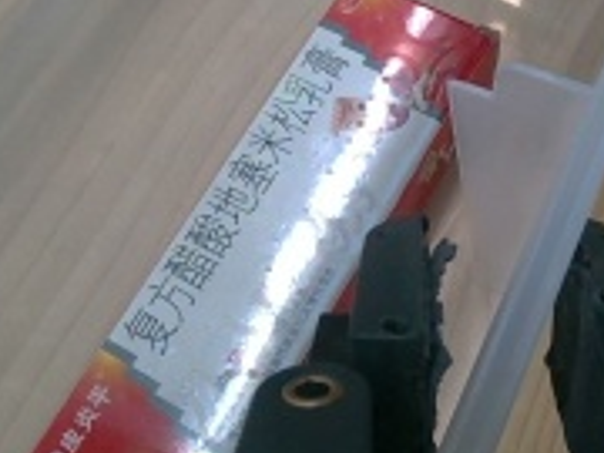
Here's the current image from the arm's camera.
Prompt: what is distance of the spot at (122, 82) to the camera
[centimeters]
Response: 22.4

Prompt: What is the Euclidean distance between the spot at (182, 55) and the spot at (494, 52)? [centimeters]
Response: 9.4

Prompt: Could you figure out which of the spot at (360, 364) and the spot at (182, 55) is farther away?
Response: spot at (182, 55)

